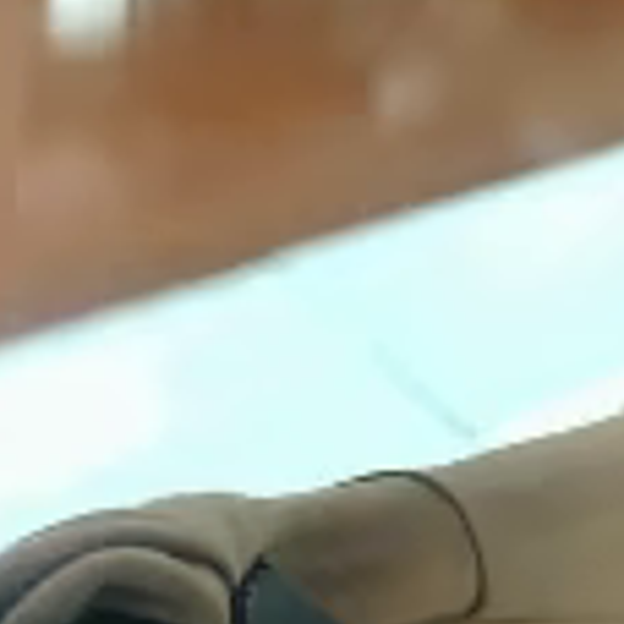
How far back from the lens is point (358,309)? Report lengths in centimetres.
I'd estimate 122.8 cm.
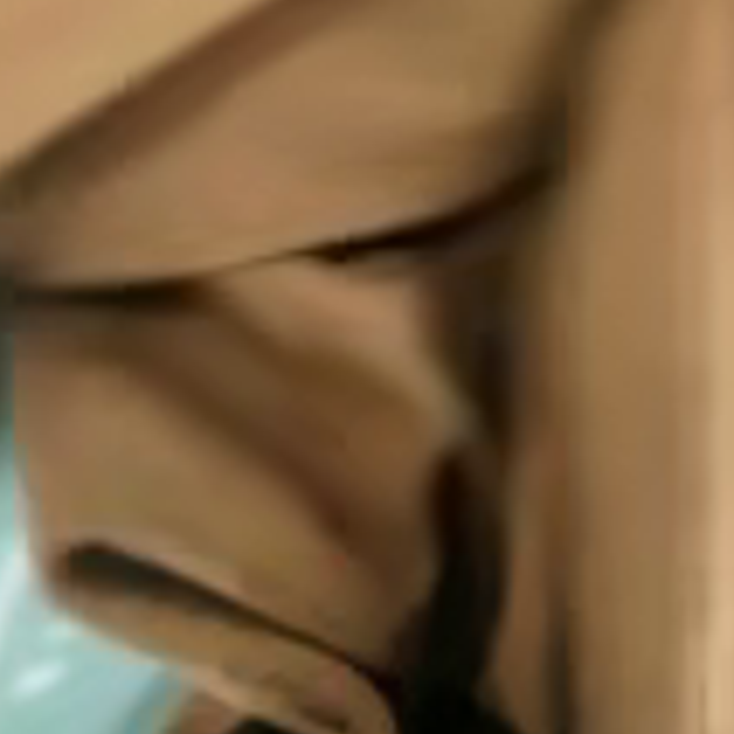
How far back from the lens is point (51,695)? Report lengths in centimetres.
I'd estimate 17.1 cm.
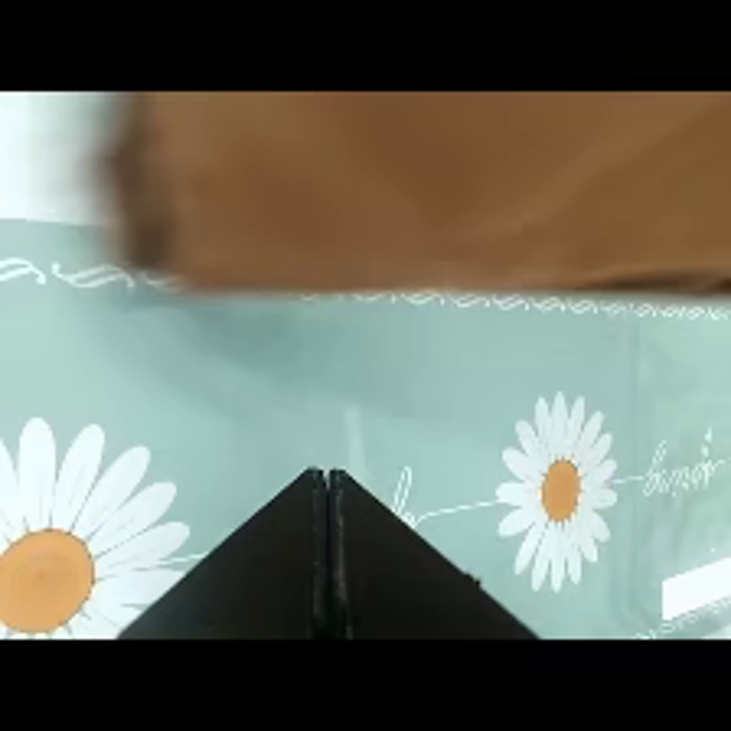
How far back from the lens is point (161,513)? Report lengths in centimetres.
I'd estimate 31.6 cm.
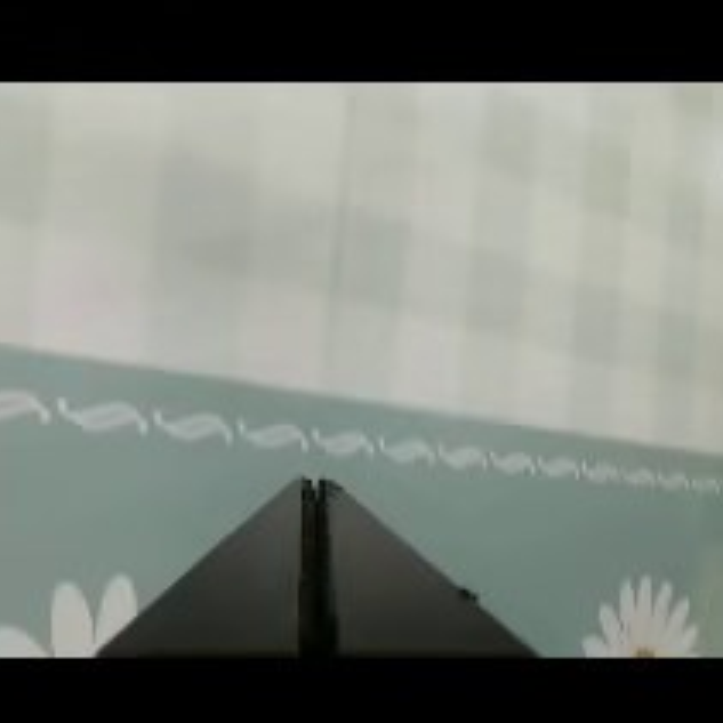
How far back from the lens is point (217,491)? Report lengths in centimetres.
I'd estimate 30.4 cm.
